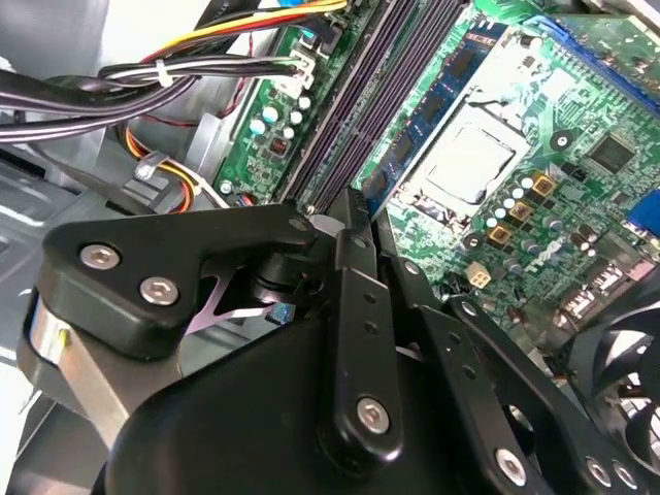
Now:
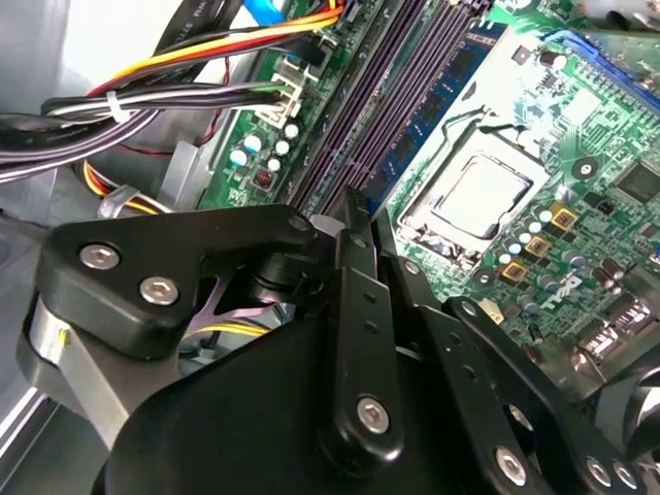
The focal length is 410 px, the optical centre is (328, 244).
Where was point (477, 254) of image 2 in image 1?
[467, 218]
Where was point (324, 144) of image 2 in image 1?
[332, 116]
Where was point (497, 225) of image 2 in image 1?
[484, 191]
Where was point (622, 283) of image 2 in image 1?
[597, 247]
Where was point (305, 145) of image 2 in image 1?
[316, 117]
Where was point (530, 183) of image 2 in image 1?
[513, 152]
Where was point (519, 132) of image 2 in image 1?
[503, 107]
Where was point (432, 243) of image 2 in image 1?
[427, 208]
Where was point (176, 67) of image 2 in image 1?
[213, 40]
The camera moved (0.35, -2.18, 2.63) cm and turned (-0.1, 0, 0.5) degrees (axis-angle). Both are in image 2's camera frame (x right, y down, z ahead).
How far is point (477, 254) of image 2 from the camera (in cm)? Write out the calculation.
Match in image 1: (467, 218)
Lens distortion: small
Corrected for the turn = (467, 218) rotated by (0.1, 0, -0.5) degrees = (467, 216)
Shift in y = 216 - 254 = -38 px
Pixels from centre = 216 - 244 = -28 px
Depth = (focal length * move down - pixels from centre * move ahead) / shift = (410 * (-2.18) - (-28) * 2.63) / (-38) = (-893.8 - (-73.64)) / (-38) = -820.16 / (-38) = 21.6 cm
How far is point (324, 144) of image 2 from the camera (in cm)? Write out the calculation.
Match in image 1: (332, 116)
Lens distortion: small
Corrected for the turn = (332, 116) rotated by (0.1, 0, -0.5) degrees = (331, 115)
Shift in y = 115 - 144 = -29 px
Pixels from centre = 115 - 244 = -129 px
Depth = (focal length * move down - pixels from centre * move ahead) / shift = (410 * (-2.18) - (-129) * 2.63) / (-29) = (-893.8 - (-339.27)) / (-29) = -554.53 / (-29) = 19.1 cm
